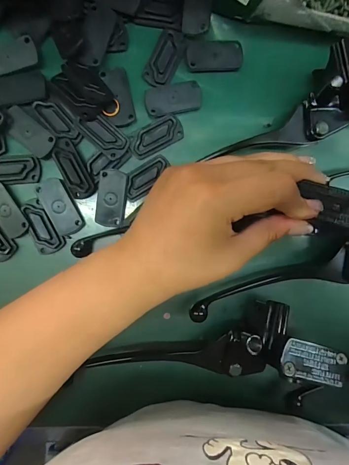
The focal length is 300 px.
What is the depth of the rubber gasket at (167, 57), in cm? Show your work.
Endpoints: (178, 32), (152, 86)
Physical size ~ 5.1 cm
Apparent size = sqrt((178 - 152)**2 + (86 - 32)**2) = 60 px
Distance from the camera = focal length * physical size / apparent size = 300 * 5.1 / 60 = 25.5 cm
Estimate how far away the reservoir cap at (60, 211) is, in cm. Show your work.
Endpoints: (44, 180), (75, 233)
Physical size ~ 5.2 cm
Apparent size = sqrt((75 - 44)**2 + (233 - 180)**2) = 61 px
Distance from the camera = focal length * physical size / apparent size = 300 * 5.2 / 61 = 25.6 cm
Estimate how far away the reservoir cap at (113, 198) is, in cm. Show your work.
Endpoints: (114, 169), (108, 226)
Physical size ~ 4.9 cm
Apparent size = sqrt((114 - 108)**2 + (226 - 169)**2) = 57 px
Distance from the camera = focal length * physical size / apparent size = 300 * 4.9 / 57 = 25.8 cm
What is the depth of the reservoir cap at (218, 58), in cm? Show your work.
Endpoints: (186, 56), (243, 56)
Physical size ~ 4.9 cm
Apparent size = 243 - 186 = 57 px
Distance from the camera = focal length * physical size / apparent size = 300 * 4.9 / 57 = 25.8 cm
